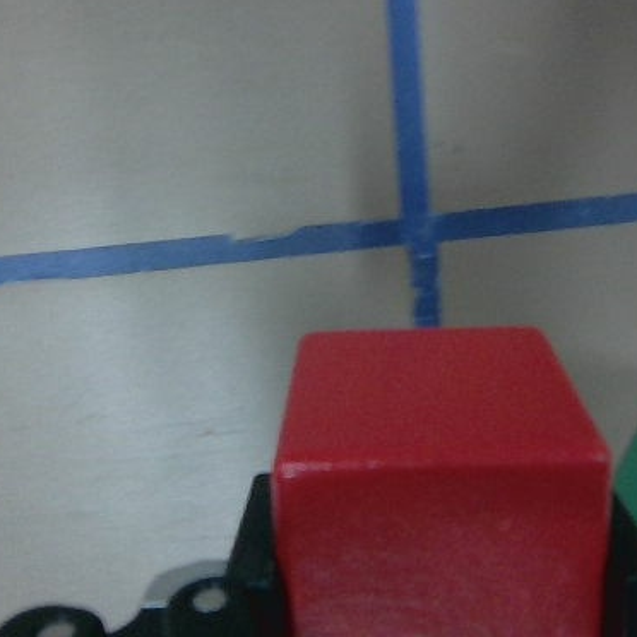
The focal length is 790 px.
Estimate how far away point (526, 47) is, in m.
0.257
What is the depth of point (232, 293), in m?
0.272
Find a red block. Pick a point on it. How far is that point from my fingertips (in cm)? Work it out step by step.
Where the fingertips would meet: at (425, 514), depth ≈ 16.0 cm
Red block: at (440, 475), depth ≈ 11.5 cm
Forward = object depth − fingertip depth = 11.5 − 16.0 = -4.5 cm
Right of the fingertips ≈ -0.1 cm
Down from the fingertips ≈ -2.2 cm
Distance = √(forward² + right² + down²) = √((-4.5)² + (-0.1)² + (-2.2)²) = 5.0 cm
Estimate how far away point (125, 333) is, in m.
0.274
